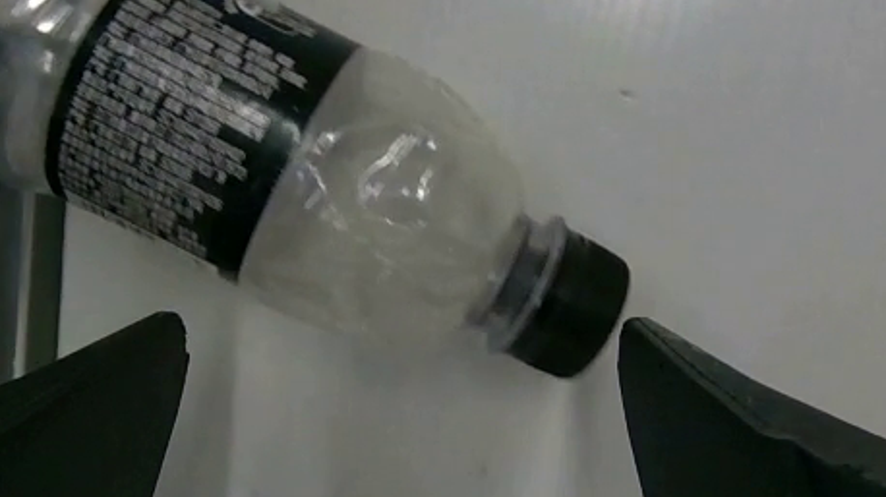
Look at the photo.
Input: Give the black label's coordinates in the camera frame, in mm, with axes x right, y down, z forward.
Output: [-39, -26, 130]
